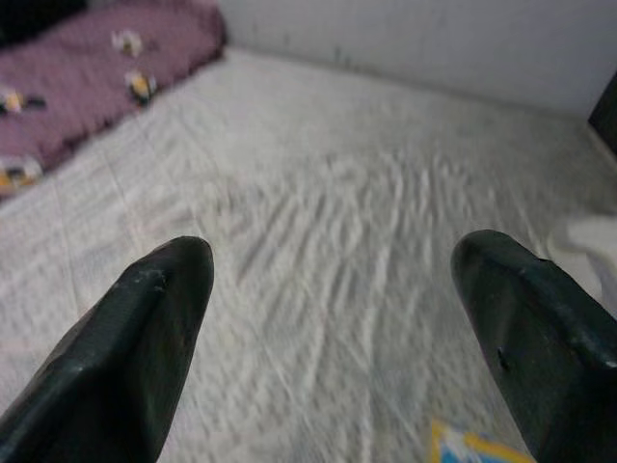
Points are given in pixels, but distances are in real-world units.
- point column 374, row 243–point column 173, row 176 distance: 410 mm
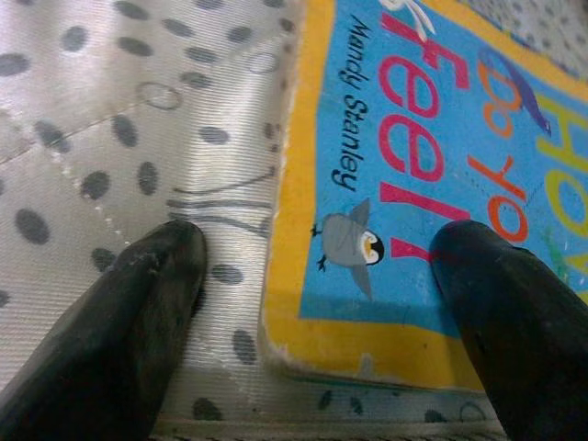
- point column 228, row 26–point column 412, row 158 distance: 72 mm
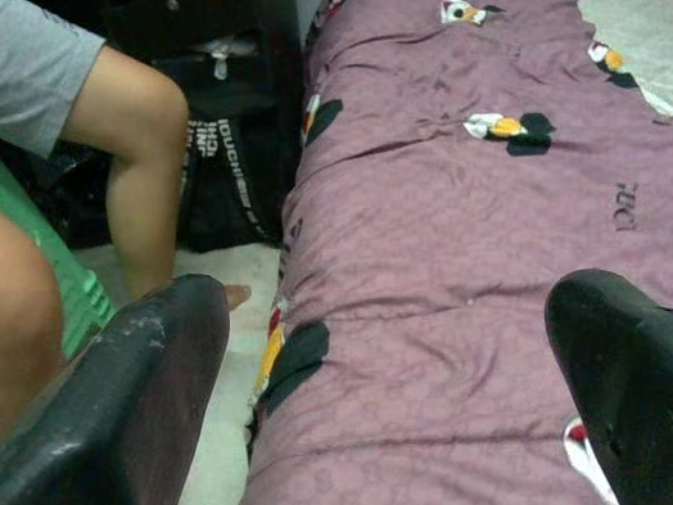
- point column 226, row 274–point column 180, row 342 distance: 1116 mm
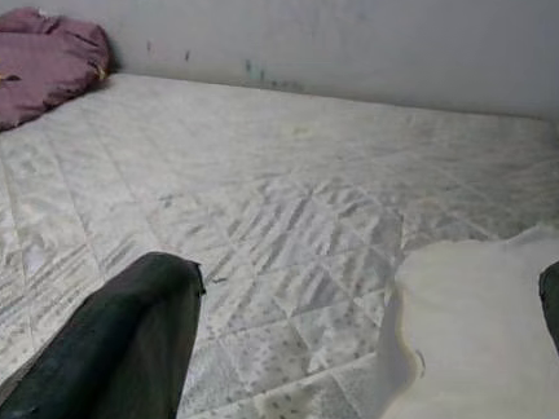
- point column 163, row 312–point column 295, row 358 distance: 567 mm
